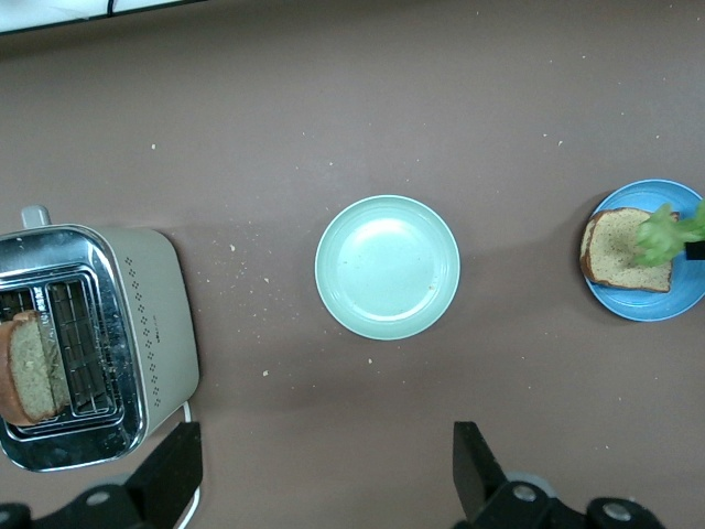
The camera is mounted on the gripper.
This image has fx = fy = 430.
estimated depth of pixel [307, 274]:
60.6 centimeters.
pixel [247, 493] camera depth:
62.8 centimeters.
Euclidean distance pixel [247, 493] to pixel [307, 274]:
33.7 centimeters.
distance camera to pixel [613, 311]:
59.1 centimeters.
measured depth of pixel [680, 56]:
59.2 centimeters.
